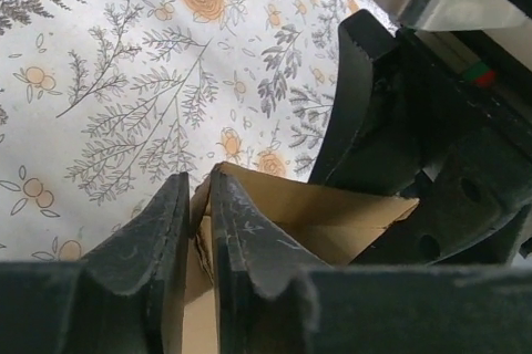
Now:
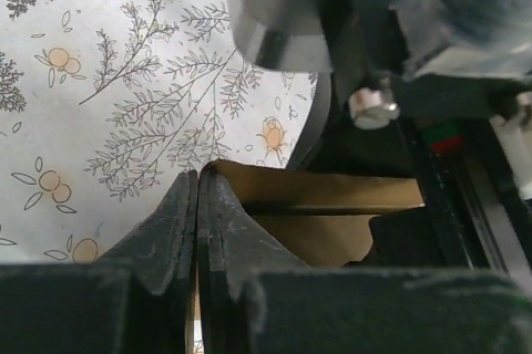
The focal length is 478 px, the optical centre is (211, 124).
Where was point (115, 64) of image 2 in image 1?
[87, 81]
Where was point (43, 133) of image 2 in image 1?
[25, 144]
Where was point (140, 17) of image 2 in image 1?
[106, 39]
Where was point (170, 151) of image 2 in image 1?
[141, 158]
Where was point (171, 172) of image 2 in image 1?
[143, 177]
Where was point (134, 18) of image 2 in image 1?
[101, 40]
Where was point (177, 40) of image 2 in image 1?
[141, 59]
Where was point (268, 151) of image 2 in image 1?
[228, 157]
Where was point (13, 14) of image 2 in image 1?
out of view
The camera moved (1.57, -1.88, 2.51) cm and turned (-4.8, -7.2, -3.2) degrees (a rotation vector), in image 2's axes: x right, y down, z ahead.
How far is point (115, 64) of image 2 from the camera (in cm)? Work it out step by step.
Same point in image 1: (87, 81)
Lens distortion: small
Corrected for the turn = (87, 81) rotated by (4.8, 7.2, 3.2) degrees = (152, 37)
Shift in x = 152 - 115 = 37 px
Pixels from centre = 152 - 211 = -59 px
Depth = (focal length × move right - pixels from centre × move ahead) / shift = (478 × 1.57 - (-59) × 2.51) / 37 = (750.46 - (-148.09)) / 37 = 898.55 / 37 = 24.3 cm
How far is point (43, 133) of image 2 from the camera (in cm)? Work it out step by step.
Same point in image 1: (25, 144)
Lens distortion: small
Corrected for the turn = (25, 144) rotated by (4.8, 7.2, 3.2) degrees = (91, 96)
Shift in x = 91 - 43 = 48 px
Pixels from centre = 91 - 211 = -120 px
Depth = (focal length × move right - pixels from centre × move ahead) / shift = (478 × 1.57 - (-120) × 2.51) / 48 = (750.46 - (-301.2)) / 48 = 1051.66 / 48 = 21.9 cm
